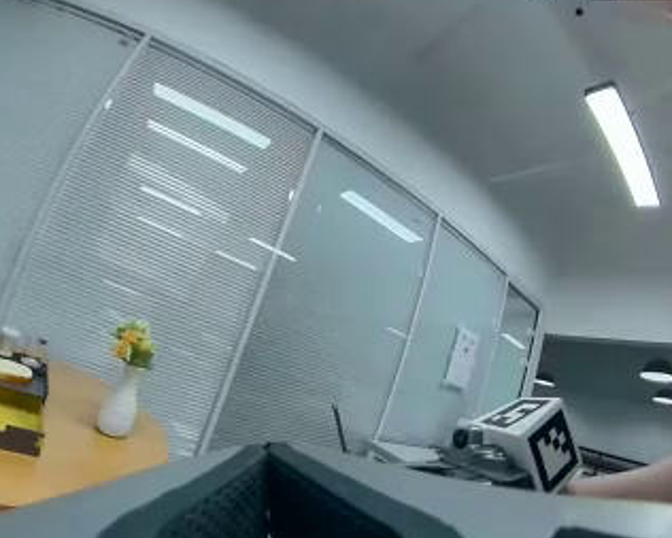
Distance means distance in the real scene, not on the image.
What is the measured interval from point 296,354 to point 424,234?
4.099ft

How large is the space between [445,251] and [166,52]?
2.232 metres

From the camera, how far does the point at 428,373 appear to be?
2.284 meters

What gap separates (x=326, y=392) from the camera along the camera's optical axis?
1.785m

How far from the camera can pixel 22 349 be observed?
60.2cm

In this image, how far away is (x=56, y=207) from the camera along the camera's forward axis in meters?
1.044

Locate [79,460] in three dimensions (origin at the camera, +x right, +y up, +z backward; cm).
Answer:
(-51.2, -40.9, -46.5)

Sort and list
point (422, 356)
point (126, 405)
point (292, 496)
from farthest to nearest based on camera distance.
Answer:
point (422, 356), point (126, 405), point (292, 496)

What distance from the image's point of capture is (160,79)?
133.4 centimetres

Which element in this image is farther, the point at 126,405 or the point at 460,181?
the point at 460,181

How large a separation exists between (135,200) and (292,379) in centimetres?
121.6

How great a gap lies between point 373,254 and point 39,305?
1.814 metres

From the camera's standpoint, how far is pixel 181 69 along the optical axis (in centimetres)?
140.3

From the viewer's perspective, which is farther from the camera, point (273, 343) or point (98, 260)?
point (273, 343)

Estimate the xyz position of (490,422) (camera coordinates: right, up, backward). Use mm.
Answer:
(144, -135, -273)

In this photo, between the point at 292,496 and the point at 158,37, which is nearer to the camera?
the point at 292,496

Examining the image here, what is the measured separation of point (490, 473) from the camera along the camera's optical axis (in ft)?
0.719

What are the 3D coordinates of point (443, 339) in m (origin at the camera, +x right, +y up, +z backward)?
(0.804, -0.511, -2.384)

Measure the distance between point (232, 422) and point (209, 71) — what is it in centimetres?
187.4

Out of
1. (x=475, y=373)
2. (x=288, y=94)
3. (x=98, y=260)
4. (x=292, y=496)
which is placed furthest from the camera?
(x=475, y=373)

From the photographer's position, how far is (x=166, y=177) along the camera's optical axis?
1338mm

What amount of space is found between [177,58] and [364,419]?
237.4 cm

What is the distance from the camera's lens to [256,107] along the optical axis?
1.632 metres
